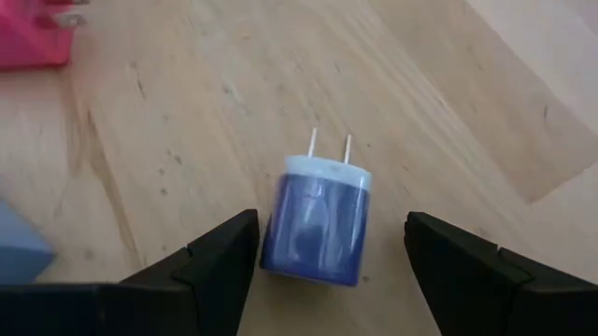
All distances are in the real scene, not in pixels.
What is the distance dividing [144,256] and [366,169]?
0.086 meters

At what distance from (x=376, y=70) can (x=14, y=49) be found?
0.474 feet

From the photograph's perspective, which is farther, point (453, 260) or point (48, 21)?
point (48, 21)

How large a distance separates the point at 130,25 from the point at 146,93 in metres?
0.039

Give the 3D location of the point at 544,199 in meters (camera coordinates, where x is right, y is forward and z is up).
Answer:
(0.095, 0.116, -0.011)

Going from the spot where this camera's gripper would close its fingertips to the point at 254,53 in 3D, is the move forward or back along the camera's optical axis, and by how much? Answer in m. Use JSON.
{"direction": "forward", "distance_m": 0.025}

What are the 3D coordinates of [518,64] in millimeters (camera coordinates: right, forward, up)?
(101, 138, 49)

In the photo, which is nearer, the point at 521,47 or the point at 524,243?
the point at 524,243

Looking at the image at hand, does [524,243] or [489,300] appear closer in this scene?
[489,300]

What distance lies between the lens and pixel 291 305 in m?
0.100

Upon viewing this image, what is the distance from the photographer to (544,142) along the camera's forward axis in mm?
125

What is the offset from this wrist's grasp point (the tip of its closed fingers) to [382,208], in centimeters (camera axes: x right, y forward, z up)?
(2.0, 0.3, 0.4)

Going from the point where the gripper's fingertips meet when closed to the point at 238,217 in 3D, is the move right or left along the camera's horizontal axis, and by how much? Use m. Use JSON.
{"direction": "left", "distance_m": 0.030}

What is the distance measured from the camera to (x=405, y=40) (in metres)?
0.140

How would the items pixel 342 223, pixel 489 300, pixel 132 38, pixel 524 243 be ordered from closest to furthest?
pixel 489 300
pixel 342 223
pixel 524 243
pixel 132 38

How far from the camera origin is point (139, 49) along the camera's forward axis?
0.133 meters

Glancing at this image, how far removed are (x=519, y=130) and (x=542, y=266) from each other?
84 millimetres

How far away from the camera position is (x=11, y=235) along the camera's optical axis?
3.71 inches

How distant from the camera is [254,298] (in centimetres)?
10.0

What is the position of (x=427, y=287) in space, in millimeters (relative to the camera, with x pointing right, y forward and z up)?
(38, 88, -35)

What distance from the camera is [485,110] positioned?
129 millimetres

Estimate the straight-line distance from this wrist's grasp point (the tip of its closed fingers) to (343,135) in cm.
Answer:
3.5

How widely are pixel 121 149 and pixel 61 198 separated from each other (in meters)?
0.027

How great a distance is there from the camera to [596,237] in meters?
0.111

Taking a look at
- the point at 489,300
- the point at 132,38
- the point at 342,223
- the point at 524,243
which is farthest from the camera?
the point at 132,38

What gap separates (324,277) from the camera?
0.267 ft

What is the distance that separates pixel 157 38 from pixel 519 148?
164 millimetres
